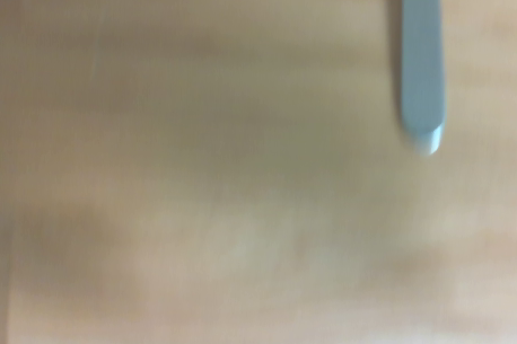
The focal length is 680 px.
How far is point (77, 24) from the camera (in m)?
0.205
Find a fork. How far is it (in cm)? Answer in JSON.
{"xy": [422, 40], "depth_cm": 20.5}
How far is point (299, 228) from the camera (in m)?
0.202
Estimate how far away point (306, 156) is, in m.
0.203
